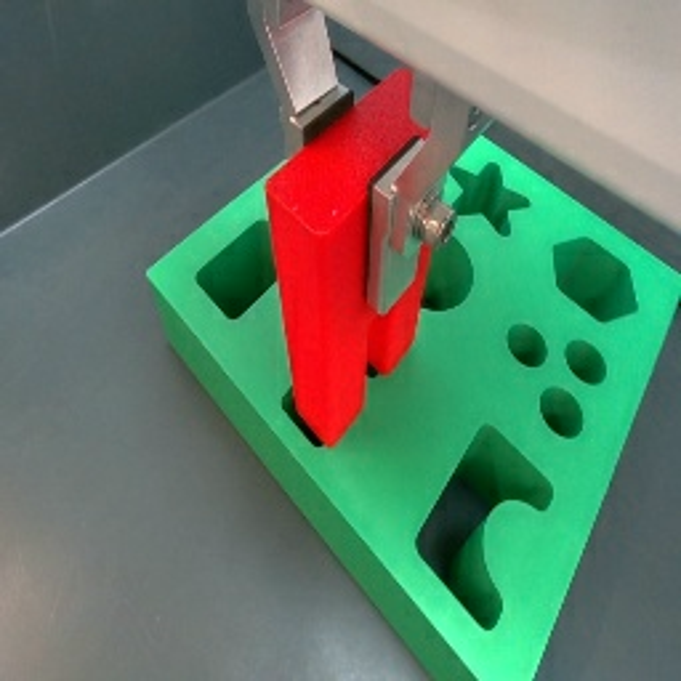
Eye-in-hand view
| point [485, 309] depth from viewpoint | 23.1 cm |
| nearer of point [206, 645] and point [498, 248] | Point [206, 645] |
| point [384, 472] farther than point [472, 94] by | 11.1 cm |
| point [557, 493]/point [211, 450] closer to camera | Point [557, 493] |
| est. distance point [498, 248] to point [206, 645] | 22.8 cm |
